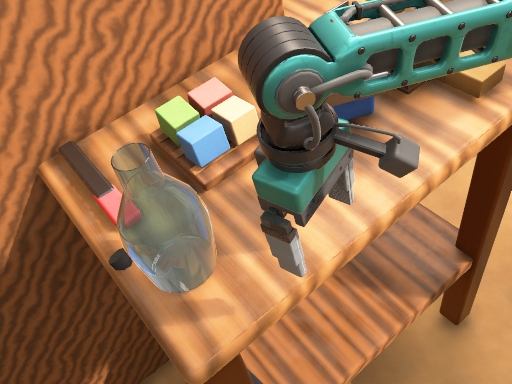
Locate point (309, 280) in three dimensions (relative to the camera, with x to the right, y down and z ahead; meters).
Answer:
(0.064, 0.105, 0.584)

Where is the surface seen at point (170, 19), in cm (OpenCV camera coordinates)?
(-14.2, -28.6, 81.2)

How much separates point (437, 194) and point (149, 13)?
1.158 m

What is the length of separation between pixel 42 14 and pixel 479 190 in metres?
0.804

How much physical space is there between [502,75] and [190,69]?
517 millimetres

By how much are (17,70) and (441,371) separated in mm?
1156

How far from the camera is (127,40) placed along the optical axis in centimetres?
78.4

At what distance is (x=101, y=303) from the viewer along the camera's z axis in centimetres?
107.2

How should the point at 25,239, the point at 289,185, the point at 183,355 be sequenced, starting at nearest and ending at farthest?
the point at 289,185 → the point at 183,355 → the point at 25,239

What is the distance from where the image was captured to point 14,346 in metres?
0.978

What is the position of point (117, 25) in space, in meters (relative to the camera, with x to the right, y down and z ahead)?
(-0.215, -0.258, 0.760)

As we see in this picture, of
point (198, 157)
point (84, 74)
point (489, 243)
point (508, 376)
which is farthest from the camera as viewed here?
point (508, 376)

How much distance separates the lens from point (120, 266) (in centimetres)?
63.0

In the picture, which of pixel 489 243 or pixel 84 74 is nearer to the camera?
pixel 84 74

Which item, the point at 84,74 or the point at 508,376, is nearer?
the point at 84,74

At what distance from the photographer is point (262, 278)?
591 mm

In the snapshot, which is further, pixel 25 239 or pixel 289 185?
pixel 25 239

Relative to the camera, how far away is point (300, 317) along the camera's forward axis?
104.8 centimetres

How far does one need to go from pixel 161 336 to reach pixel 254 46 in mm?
360

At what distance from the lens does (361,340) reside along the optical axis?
994 mm

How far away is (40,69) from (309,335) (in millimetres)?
708

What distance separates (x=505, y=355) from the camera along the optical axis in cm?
123.7

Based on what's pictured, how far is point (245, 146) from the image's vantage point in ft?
2.372
